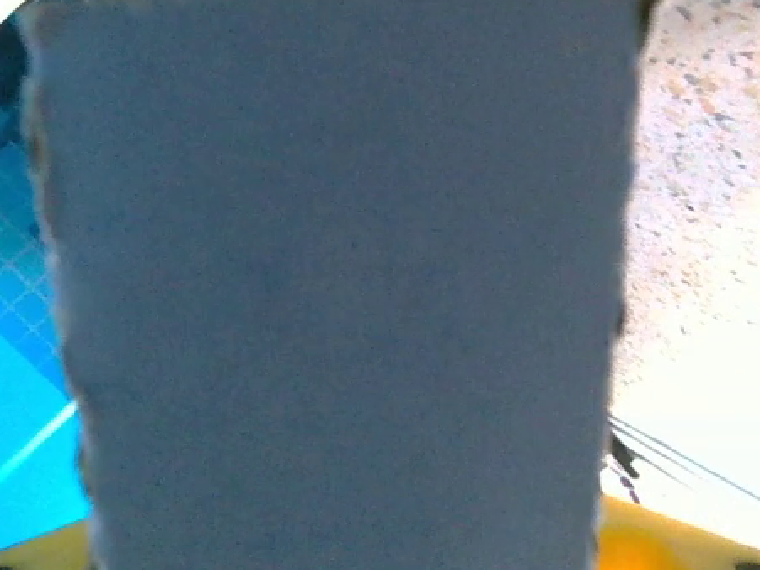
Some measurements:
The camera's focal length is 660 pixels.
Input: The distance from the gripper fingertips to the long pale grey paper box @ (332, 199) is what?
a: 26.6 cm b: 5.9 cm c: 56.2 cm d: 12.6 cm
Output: b
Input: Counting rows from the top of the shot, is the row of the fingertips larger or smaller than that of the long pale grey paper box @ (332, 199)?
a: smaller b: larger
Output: b
